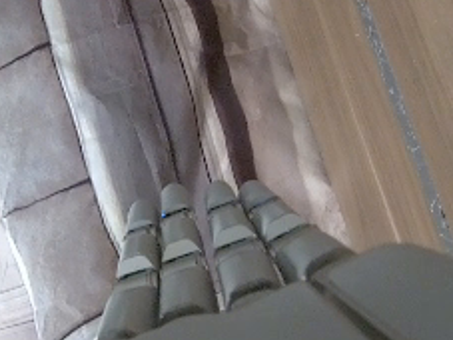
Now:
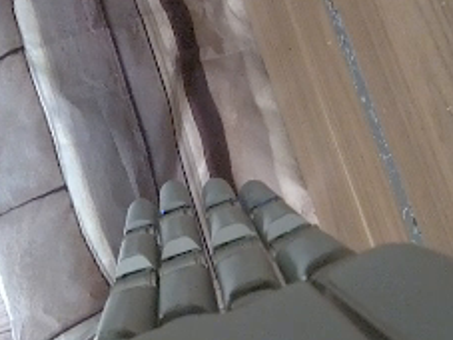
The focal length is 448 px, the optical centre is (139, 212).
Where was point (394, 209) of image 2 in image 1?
[421, 202]
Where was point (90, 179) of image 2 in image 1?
[114, 172]
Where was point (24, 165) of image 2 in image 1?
[50, 158]
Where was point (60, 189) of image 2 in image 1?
[84, 182]
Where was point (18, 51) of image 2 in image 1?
[45, 46]
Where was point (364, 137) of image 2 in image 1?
[391, 130]
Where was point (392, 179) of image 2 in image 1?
[420, 171]
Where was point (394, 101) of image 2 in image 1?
[423, 92]
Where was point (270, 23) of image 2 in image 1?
[296, 17]
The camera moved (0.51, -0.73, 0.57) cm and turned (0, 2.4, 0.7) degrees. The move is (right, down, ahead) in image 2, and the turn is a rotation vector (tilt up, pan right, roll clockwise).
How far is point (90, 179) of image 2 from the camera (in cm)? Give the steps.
Same point in image 1: (114, 172)
Lens distortion: small
Without the rotation = (114, 172) rotated by (0, -2.4, -0.7) degrees = (95, 172)
Shift in y = 172 − 179 = -7 px, too small to triangulate
Depth ≈ 60.4 cm
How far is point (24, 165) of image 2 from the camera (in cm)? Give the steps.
Same point in image 1: (50, 158)
Lens distortion: small
Without the rotation = (50, 158) rotated by (0, -2.4, -0.7) degrees = (30, 159)
Shift in x = 30 − 24 = 6 px, too small to triangulate
Depth ≈ 62.6 cm
